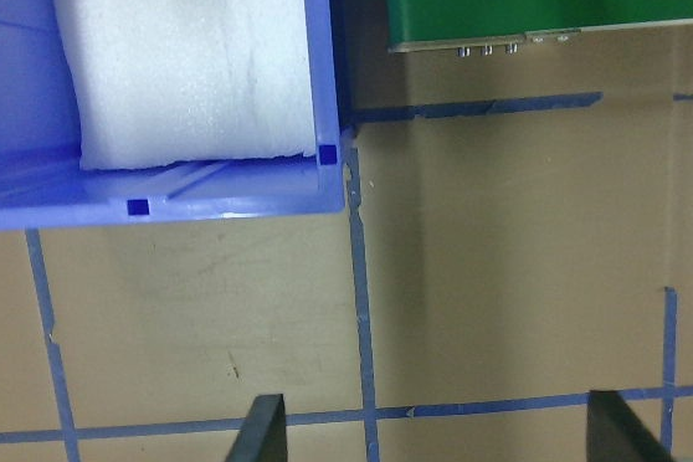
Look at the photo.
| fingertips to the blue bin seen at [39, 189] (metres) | 0.283 |
